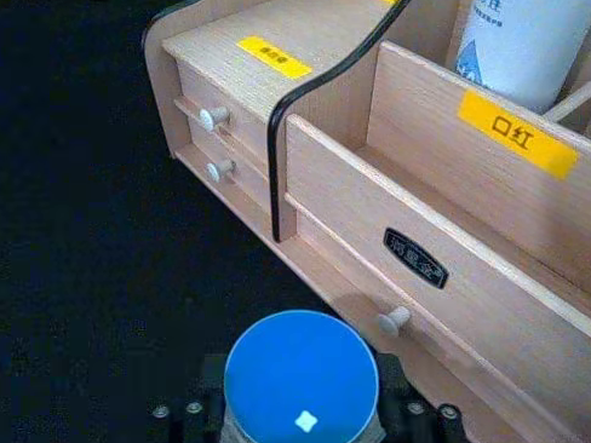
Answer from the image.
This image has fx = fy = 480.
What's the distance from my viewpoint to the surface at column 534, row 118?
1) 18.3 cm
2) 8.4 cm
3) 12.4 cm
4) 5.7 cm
1)
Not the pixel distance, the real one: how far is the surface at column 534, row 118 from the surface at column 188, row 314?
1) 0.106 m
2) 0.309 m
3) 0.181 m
3)
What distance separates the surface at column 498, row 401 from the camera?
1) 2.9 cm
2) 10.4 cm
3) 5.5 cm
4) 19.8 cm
4)
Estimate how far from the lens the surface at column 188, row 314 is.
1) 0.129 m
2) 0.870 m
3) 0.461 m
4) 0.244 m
4)
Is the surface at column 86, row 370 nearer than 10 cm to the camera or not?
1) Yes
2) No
2)
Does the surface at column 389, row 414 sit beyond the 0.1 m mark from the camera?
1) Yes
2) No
1)
